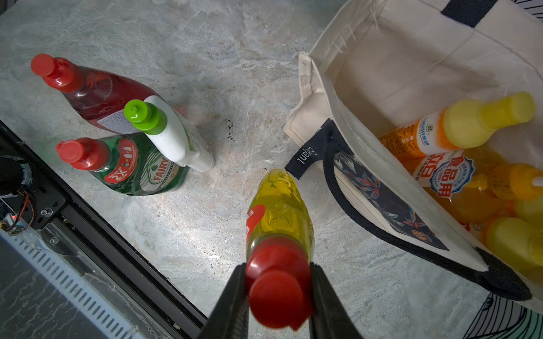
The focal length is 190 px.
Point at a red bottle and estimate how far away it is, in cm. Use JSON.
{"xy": [99, 92], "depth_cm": 22.1}
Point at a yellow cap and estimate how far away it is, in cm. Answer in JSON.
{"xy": [502, 111], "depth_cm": 18.8}
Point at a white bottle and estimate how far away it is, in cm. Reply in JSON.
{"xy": [170, 131], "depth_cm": 22.9}
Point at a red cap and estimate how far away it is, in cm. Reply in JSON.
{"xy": [61, 74], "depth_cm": 18.8}
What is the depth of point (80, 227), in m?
0.360
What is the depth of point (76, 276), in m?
0.349
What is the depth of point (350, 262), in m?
0.395
